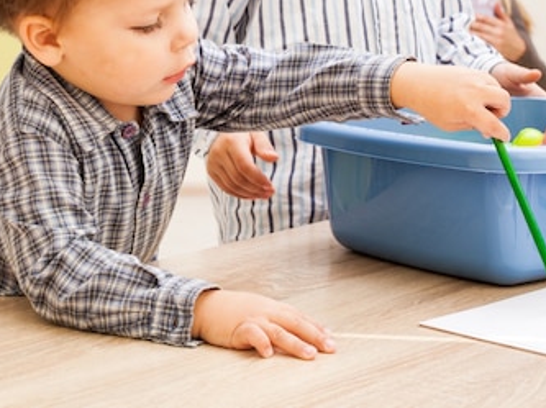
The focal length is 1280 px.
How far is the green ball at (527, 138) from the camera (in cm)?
107.2
